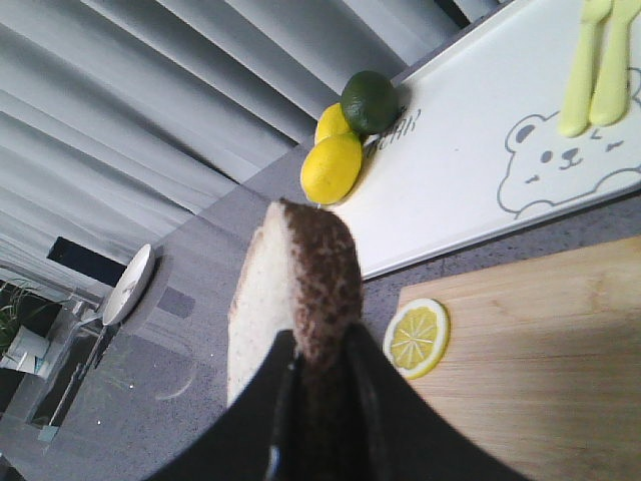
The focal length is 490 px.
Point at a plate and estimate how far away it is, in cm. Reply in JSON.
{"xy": [125, 295], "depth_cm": 123.3}
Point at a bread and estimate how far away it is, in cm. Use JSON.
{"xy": [298, 283], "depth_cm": 11.2}
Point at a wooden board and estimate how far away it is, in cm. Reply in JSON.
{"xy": [537, 376], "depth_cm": 26.5}
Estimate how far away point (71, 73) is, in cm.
81.8
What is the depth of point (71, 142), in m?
0.97
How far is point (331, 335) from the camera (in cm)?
10.4
